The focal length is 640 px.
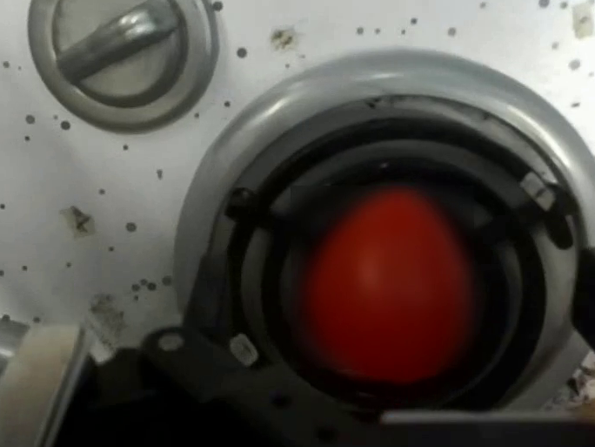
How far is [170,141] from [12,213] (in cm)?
5.8

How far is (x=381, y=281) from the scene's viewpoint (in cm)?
16.5

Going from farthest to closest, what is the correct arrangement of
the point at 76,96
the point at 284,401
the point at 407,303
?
the point at 76,96
the point at 407,303
the point at 284,401

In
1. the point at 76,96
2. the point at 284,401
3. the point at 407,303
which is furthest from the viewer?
the point at 76,96

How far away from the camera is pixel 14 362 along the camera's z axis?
0.105m

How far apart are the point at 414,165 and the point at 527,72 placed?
1.79 inches

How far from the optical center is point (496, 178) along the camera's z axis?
7.02 inches

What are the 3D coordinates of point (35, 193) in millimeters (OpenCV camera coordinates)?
(-84, -10, 203)

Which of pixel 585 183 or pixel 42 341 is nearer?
pixel 42 341

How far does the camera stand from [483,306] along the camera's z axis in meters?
0.185

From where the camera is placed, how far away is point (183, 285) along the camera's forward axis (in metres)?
0.199

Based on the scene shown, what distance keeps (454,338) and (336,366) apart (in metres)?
0.033

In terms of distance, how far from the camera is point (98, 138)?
197 mm

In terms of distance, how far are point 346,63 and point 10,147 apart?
108 mm

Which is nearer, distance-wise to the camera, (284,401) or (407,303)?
(284,401)

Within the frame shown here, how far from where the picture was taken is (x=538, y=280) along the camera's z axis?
0.186 m

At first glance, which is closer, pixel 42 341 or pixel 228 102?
pixel 42 341

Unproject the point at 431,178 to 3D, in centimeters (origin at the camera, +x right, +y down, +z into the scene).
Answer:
(3.8, -1.3, 17.8)

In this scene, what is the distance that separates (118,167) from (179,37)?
1.84 inches

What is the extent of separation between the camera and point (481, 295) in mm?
184

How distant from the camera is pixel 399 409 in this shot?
0.186 m

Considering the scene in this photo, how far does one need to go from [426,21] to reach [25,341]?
0.135 meters

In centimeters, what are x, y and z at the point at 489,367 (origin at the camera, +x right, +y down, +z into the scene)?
(5.6, 4.2, 18.9)
